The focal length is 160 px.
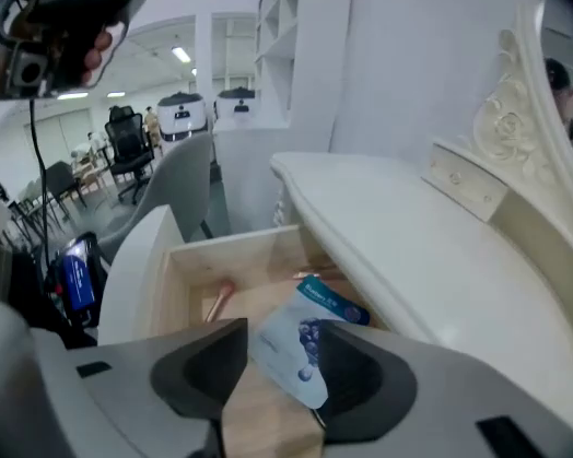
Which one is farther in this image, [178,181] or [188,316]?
[178,181]

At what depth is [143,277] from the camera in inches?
4.84

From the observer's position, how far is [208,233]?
2.656ft

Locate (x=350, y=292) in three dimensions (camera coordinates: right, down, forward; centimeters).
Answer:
(10.0, 9.8, 23.9)

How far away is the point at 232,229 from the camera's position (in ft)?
3.322

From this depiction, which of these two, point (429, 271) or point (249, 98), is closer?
point (429, 271)

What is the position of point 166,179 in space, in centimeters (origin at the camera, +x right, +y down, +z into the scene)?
(-25.4, -10.8, 30.1)

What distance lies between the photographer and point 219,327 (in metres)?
0.076

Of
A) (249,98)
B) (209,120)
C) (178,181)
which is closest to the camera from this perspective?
(178,181)

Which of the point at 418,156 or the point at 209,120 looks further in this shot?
the point at 209,120

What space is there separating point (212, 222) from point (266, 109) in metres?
1.042

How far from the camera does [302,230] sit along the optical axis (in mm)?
236

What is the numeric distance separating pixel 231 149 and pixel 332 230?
76.4 centimetres

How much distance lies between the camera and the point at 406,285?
95mm

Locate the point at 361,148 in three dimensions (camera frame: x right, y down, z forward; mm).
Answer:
(329, -358, 659)

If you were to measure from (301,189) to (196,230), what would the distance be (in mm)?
425

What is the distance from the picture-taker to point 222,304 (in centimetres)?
21.1

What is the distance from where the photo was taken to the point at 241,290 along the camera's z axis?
0.768 ft

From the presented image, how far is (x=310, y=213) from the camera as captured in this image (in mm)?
165

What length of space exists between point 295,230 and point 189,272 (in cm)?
16.2

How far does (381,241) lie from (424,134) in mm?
514

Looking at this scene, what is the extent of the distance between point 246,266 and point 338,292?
145 mm

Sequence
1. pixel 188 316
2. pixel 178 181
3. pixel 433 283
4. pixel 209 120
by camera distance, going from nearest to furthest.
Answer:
pixel 433 283
pixel 188 316
pixel 178 181
pixel 209 120
